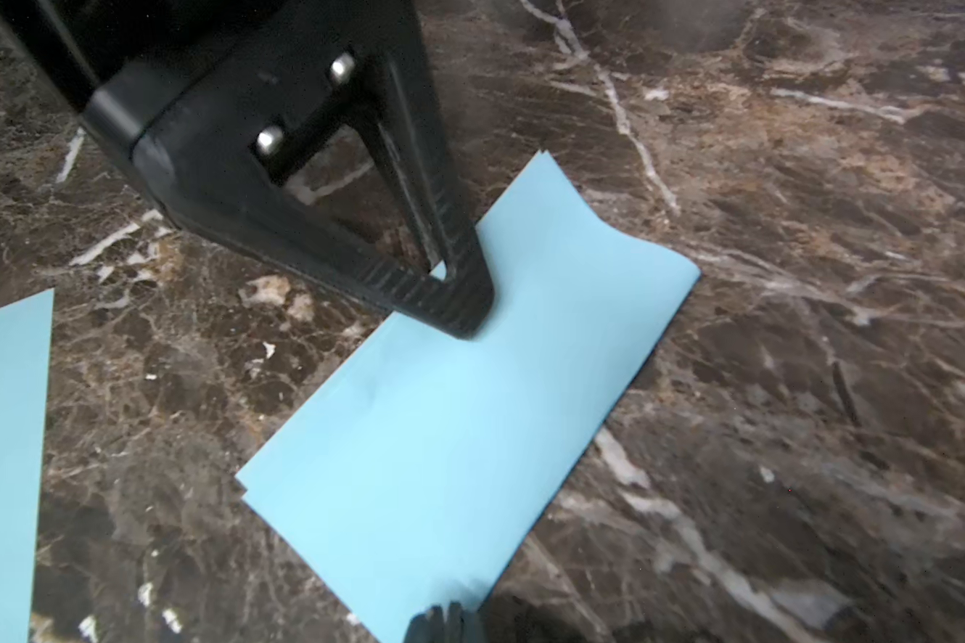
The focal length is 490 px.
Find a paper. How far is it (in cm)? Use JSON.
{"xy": [403, 480], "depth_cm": 11.9}
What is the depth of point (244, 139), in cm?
9.1
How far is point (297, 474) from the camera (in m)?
0.12
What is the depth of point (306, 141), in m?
0.10
